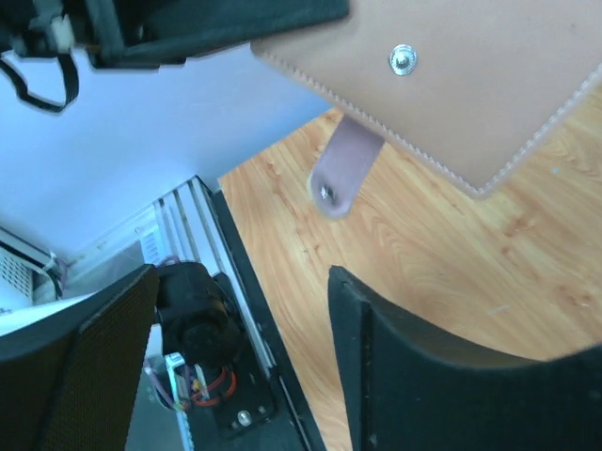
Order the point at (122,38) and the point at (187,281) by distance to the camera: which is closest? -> the point at (122,38)
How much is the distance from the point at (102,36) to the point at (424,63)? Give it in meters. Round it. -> about 0.11 meters
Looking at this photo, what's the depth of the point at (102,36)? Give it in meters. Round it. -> about 0.13 meters
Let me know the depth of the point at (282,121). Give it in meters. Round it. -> about 0.66 meters
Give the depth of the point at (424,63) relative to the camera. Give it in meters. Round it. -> about 0.14 meters
